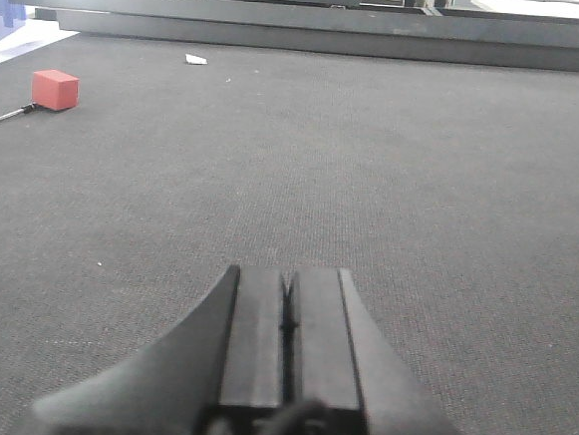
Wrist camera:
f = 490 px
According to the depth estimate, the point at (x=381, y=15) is 35.7 inches from the camera.
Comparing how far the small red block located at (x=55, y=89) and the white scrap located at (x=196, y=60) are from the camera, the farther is the white scrap.
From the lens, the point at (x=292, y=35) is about 36.1 inches away.
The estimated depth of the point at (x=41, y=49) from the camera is 32.2 inches.
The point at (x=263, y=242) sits 14.2 inches from the camera.
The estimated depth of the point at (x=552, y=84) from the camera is 33.0 inches.
